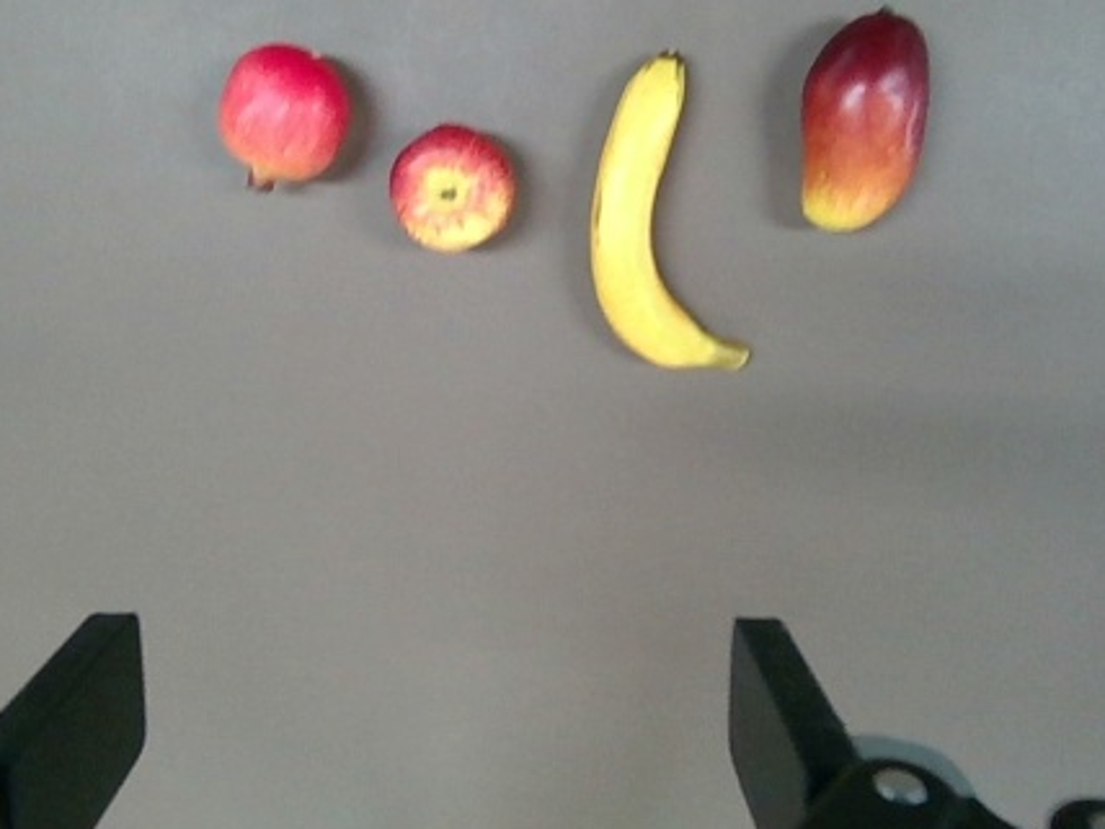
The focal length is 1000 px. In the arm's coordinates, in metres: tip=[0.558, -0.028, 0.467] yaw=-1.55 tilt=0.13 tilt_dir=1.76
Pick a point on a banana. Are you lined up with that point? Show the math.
Banana: pixel (633, 218)
Where the gripper would land: (576, 308)
Error right in the image ~ 0.035 m
Error up in the image ~ 0.057 m
Image right, in the arm's axes = (cos(yaw), sin(yaw)) = (cos(-1.55), sin(-1.55)) = (0.021, -1.000)
Image up, in the arm's axes = (-sin(yaw), cos(yaw)) = (1.000, 0.021)
Move = error right * image right + error up * image up = 0.035 * (0.021, -1.000) + 0.057 * (1.000, 0.021) = (0.058, -0.034) m
New position = tip + move = (0.558, -0.028) + (0.058, -0.034) = (0.616, -0.062) m
Length of the move = sqrt(0.058**2 + (-0.034)**2) = 0.067 m
Lined up (within 0.02 m)? 0.067 >= 0.02, so no
